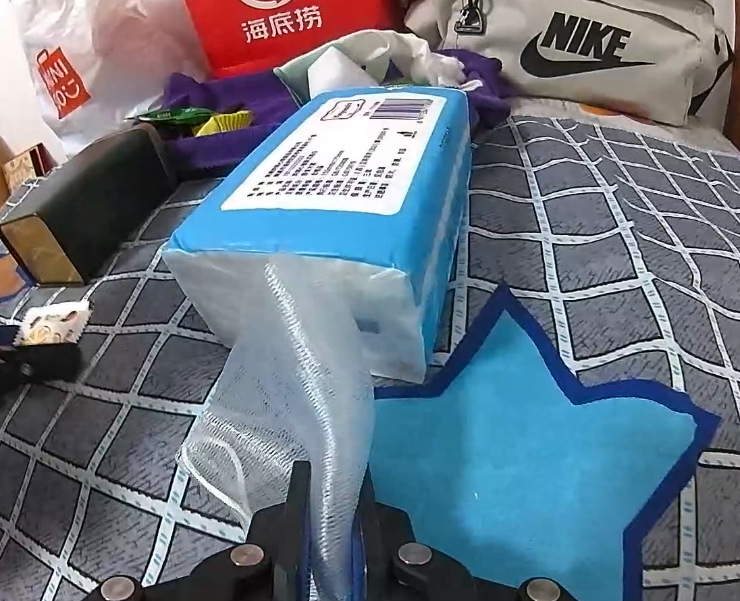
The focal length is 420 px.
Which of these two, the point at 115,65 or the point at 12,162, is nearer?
the point at 115,65

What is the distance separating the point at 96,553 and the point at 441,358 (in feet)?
0.48

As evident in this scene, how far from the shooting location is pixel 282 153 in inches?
6.43

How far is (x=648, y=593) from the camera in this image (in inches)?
2.95

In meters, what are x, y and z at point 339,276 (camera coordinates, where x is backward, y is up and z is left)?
(-0.116, 0.007, 0.008)

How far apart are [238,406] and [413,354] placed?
0.06 m

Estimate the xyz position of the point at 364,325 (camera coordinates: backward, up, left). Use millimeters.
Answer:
(-128, -8, 2)

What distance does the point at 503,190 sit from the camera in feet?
0.75

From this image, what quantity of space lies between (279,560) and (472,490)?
0.208ft

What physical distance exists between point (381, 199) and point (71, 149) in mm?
599

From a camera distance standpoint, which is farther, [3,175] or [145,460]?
[3,175]

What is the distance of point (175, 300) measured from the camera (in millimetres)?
194

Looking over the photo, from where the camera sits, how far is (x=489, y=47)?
0.35m

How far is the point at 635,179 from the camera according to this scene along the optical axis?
0.24 meters

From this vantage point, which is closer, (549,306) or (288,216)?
(288,216)

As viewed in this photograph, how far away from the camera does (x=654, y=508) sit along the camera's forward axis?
0.297 feet

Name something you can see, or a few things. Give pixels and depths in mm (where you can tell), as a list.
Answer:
- white mesh bag [300,394]
- blue tissue pack [341,178]: 139 mm

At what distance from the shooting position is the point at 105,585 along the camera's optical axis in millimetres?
51
